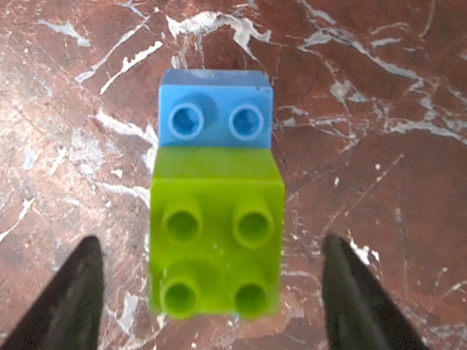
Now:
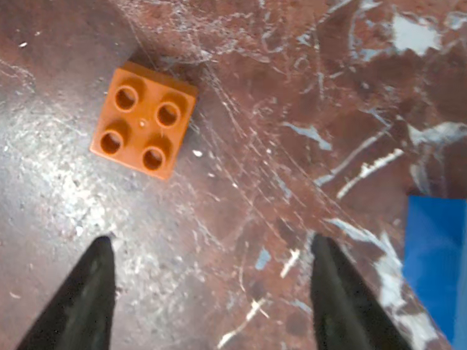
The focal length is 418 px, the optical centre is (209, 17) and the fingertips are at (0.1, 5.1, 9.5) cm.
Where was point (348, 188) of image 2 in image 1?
[110, 83]
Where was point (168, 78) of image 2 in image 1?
out of view
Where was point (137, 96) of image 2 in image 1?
out of view
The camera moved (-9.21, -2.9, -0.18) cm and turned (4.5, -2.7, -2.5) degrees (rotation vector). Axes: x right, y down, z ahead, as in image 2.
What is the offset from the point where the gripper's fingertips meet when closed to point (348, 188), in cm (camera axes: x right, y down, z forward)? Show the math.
In image 1: (110, 83)
Lens distortion: small
Without the rotation = (110, 83) rotated by (-4.5, 2.7, 2.5) degrees = (126, 112)
Shift in x = 126 - 348 = -222 px
Pixels from centre = 126 - 209 = -83 px
Depth = (focal length * move right - pixels from centre * move ahead) / shift = (418 * (-9.21) - (-83) * (-0.18)) / (-222) = (-3849.78 - 14.94) / (-222) = -3864.72 / (-222) = 17.4 cm
Right of the camera ≈ 5.8 cm
Down from the camera ≈ 6.7 cm
From the fingertips = (right, down, depth) - fingertips = (5.8, 6.7, 17.4) - (0.1, 5.1, 9.5) = (5.7, 1.6, 7.9) cm
Would the fingertips close on that exact spot? no
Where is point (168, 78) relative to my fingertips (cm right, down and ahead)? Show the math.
In image 1: out of view, so can't triangulate
Depth by eye ≈ 16.7 cm
Right of the camera ≈ -1.7 cm
Down from the camera ≈ 2.3 cm
From the fingertips = (right, down, depth) - fingertips = (-1.7, 2.3, 16.7) - (0.1, 5.1, 9.5) = (-1.8, -2.8, 7.2) cm
Would the fingertips close on that exact spot? no
